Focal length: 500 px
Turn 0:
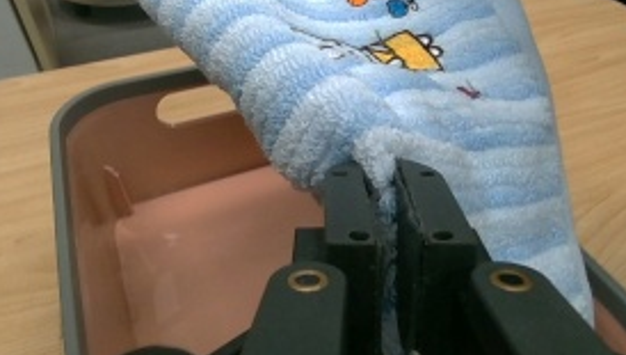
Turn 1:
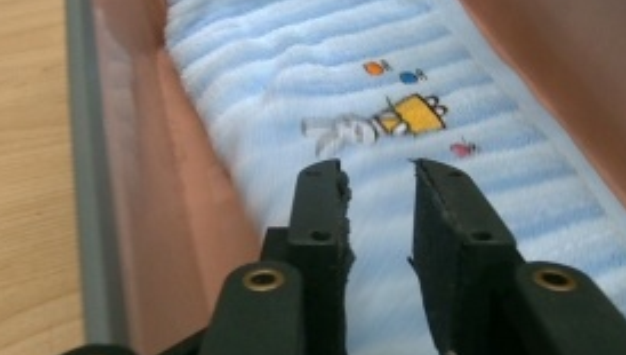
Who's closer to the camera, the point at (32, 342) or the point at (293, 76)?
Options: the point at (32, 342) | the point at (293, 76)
the point at (32, 342)

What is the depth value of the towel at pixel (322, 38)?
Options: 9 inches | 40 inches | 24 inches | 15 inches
9 inches

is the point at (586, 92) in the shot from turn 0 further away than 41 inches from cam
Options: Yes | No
No

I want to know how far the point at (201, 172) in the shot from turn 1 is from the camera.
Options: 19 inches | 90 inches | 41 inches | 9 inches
9 inches

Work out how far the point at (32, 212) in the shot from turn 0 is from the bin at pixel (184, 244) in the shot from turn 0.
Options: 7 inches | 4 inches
4 inches

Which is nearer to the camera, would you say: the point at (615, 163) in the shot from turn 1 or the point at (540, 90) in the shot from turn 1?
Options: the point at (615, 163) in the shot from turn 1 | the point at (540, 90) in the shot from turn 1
the point at (615, 163) in the shot from turn 1

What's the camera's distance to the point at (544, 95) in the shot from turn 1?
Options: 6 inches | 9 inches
9 inches

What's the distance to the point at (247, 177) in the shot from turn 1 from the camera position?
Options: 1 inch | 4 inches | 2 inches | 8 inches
8 inches

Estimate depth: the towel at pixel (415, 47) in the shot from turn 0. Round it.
7 inches

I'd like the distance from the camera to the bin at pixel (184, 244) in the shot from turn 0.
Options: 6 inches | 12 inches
12 inches

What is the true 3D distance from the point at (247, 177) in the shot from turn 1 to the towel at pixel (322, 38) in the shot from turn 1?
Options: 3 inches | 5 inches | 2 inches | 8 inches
3 inches

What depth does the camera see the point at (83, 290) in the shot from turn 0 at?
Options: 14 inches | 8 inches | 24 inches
8 inches

